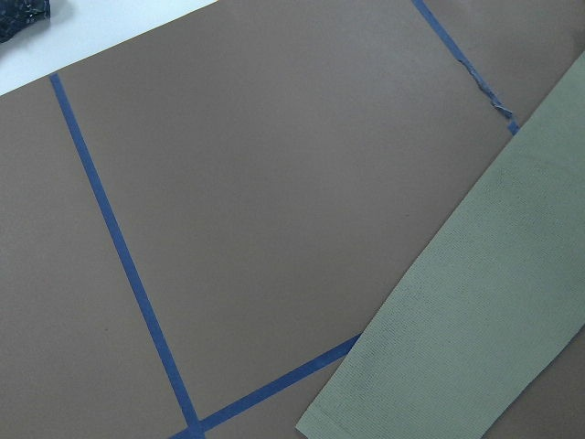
nearer the camera, the surface at [245, 39] or the surface at [68, 301] = surface at [68, 301]
the surface at [427, 84] distance to camera (inches) = 17.5
the surface at [505, 339] depth from viewpoint (inches) = 14.6
line length the surface at [532, 253] to the surface at [427, 84] (inches) = 7.8
depth to the surface at [436, 305] (inches) = 15.0
distance from the surface at [478, 205] to the surface at [436, 305] (inches) = 4.2
the surface at [532, 253] camera range (inches) = 15.4
